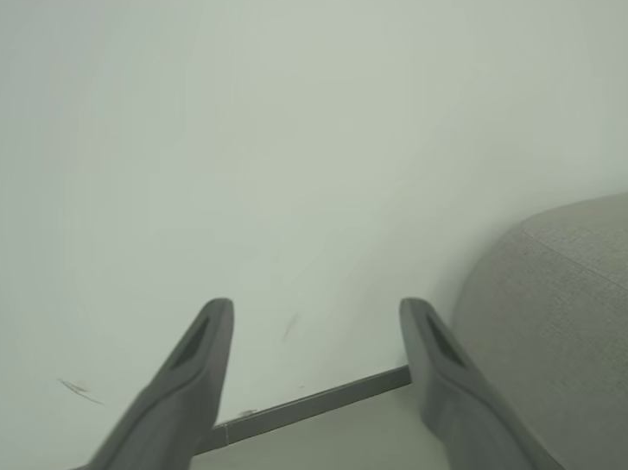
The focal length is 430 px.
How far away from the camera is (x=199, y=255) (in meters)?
0.443

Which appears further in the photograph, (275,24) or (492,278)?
(492,278)

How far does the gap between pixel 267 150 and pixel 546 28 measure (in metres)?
0.340

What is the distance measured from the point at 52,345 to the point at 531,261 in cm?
53.1

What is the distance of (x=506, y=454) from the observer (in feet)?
0.232

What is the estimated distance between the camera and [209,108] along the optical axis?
38.1 centimetres

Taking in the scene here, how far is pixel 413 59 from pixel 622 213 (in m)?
0.321

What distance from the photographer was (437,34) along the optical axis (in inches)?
16.70

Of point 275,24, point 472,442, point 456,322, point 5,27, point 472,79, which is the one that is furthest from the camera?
point 456,322

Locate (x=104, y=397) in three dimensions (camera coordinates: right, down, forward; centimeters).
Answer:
(-24.2, 18.9, 47.9)

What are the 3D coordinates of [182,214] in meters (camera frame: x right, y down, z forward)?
(-0.128, -0.020, 0.416)

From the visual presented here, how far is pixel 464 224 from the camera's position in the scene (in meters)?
0.562

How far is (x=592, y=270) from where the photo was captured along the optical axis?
42.8 centimetres

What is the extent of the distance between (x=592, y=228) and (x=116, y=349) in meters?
0.552

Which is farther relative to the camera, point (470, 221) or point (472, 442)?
point (470, 221)

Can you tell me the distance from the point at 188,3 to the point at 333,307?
1.205 ft

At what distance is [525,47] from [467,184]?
0.165 m

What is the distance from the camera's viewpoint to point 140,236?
41.1cm

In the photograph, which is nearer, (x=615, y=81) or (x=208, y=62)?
(x=208, y=62)

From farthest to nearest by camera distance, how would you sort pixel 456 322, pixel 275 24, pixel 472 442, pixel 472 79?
pixel 456 322
pixel 472 79
pixel 275 24
pixel 472 442

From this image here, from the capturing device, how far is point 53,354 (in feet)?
1.417

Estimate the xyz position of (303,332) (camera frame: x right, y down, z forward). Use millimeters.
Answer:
(-14, 128, 546)

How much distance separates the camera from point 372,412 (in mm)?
629
